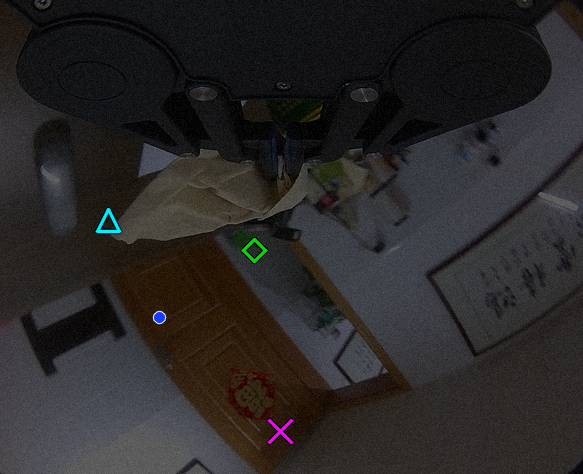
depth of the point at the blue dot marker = 1.64 meters
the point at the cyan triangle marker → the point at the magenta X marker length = 1.91 meters
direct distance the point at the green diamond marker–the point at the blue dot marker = 1.28 meters
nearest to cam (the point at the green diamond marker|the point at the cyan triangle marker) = The point at the cyan triangle marker
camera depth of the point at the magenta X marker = 1.62 meters
